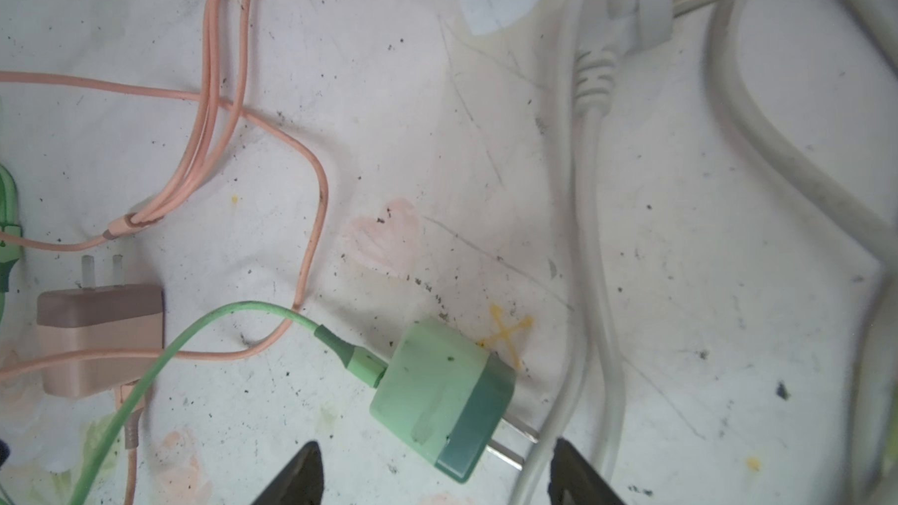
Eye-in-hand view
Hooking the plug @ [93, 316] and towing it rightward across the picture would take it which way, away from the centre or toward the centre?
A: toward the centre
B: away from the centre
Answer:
A
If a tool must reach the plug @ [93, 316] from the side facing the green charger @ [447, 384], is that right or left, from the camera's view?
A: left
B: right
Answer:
B
